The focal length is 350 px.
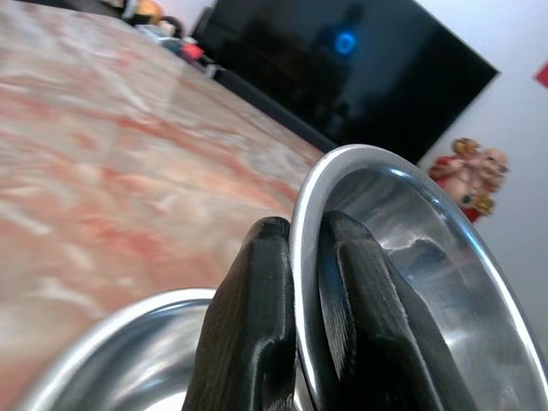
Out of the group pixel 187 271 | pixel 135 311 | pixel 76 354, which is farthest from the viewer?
pixel 187 271

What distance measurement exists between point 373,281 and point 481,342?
0.12m

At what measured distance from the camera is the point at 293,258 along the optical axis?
0.08 m

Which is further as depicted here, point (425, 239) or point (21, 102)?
point (21, 102)

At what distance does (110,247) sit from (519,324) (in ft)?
0.76

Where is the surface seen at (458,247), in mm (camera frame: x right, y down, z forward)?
(82, 19, 159)

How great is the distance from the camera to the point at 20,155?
0.25m

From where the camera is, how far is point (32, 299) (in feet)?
0.58

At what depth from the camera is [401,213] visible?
0.15 metres

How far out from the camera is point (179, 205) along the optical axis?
1.035 feet

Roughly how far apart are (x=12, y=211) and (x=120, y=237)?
0.06 meters

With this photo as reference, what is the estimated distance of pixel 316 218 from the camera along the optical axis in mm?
87

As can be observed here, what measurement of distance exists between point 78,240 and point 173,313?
101mm

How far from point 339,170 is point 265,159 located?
44.0 centimetres

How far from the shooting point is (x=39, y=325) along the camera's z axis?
169 millimetres

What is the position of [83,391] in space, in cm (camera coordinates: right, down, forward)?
(-7.0, 6.7, 12.6)

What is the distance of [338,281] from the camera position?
0.224ft

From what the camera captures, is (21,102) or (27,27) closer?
(21,102)

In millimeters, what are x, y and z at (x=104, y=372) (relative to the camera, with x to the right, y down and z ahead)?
(-68, 65, 137)

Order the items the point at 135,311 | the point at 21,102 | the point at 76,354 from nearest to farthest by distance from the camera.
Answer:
the point at 76,354
the point at 135,311
the point at 21,102

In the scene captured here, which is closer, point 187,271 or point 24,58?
point 187,271

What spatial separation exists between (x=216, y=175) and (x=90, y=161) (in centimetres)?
14.2

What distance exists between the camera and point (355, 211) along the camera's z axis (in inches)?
5.72
